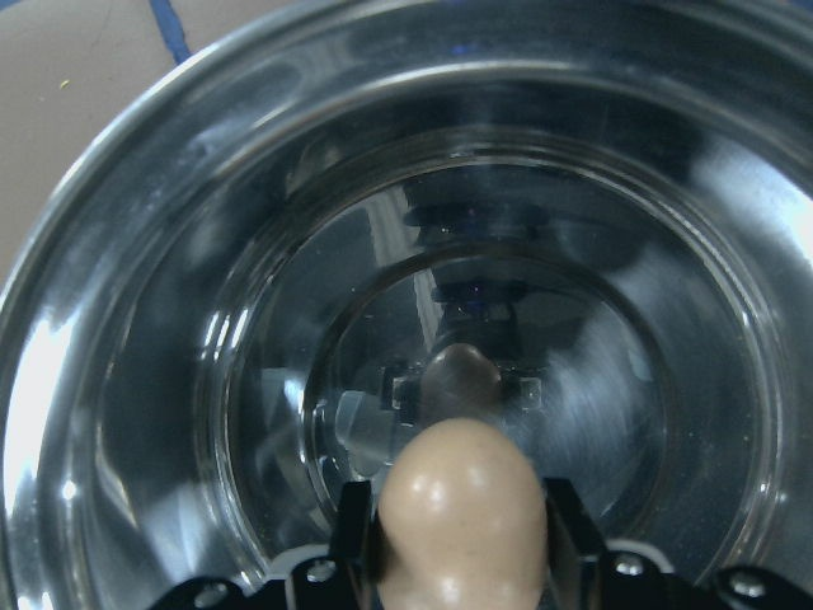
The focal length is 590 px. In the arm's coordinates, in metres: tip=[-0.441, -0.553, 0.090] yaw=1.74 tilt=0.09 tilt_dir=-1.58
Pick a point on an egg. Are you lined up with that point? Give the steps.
Egg: at (461, 501)
Going straight down, the gripper lands at: (455, 518)
Gap right in the image ≈ 0.003 m
Gap up in the image ≈ 0.016 m
Image right, in the arm's axes = (cos(yaw), sin(yaw)) = (cos(1.74), sin(1.74)) = (-0.168, 0.986)
Image up, in the arm's axes = (-sin(yaw), cos(yaw)) = (-0.986, -0.168)
Move = gap right × image right + gap up × image up = 0.003 × (-0.168, 0.986) + 0.016 × (-0.986, -0.168) = (-0.016, 0.000) m
Target = tip + move = (-0.441, -0.553) + (-0.016, 0.000) = (-0.457, -0.553) m
Length of the move = √((-0.016)² + 0.000²) = 0.016 m
Lined up (within 0.02 m)? 0.016 < 0.02, so yes
